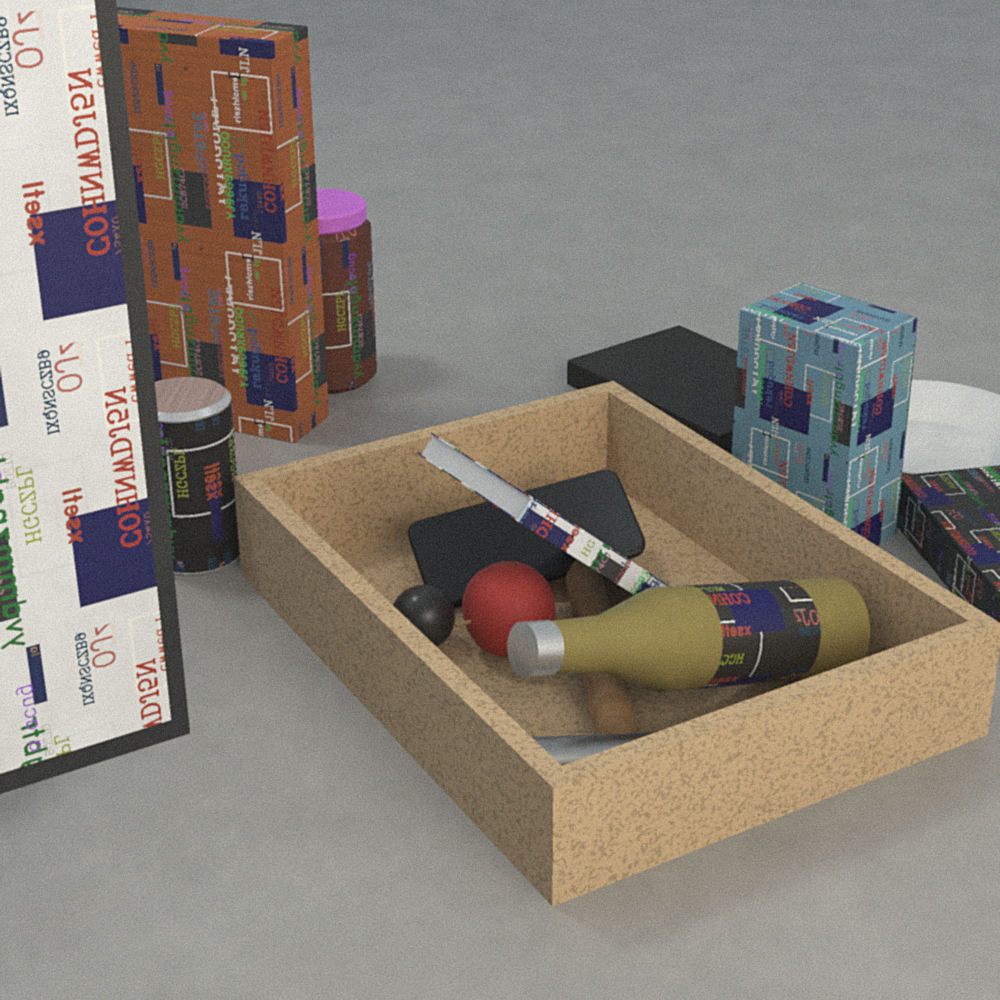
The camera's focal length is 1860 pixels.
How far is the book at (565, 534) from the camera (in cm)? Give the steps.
True size ≈ 16.0 cm
Opposite edges: (427, 446), (647, 587)
Apparent size = √((647 - 427)² + (587 - 446)²) = 261 px
Depth = focal length × true size / apparent size = 1860 × 16.0 / 261 = 114.0 cm
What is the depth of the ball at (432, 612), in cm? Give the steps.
True size ≈ 3.7 cm
Opposite edges: (408, 589), (451, 630)
Apparent size = √((451 - 408)² + (630 - 589)²) = 59 px
Depth = focal length × true size / apparent size = 1860 × 3.7 / 59 = 116.6 cm
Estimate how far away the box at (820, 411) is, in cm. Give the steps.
True size ≈ 11.6 cm
Opposite edges: (735, 403), (907, 421)
Apparent size = √((907 - 735)² + (421 - 403)²) = 173 px
Depth = focal length × true size / apparent size = 1860 × 11.6 / 173 = 124.7 cm
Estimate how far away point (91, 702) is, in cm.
85.0
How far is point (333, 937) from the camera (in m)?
0.937
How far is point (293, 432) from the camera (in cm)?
144.2
